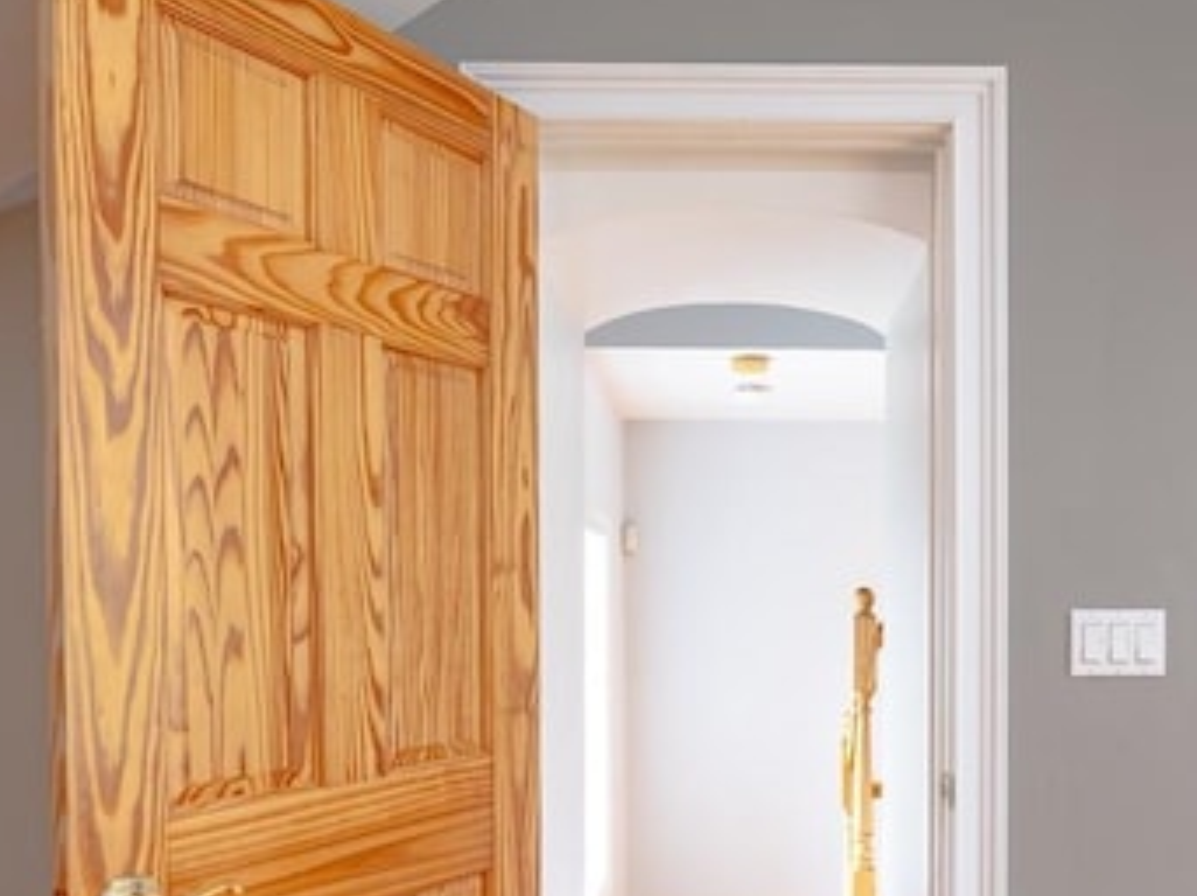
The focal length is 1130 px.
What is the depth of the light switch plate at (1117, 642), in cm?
193.8
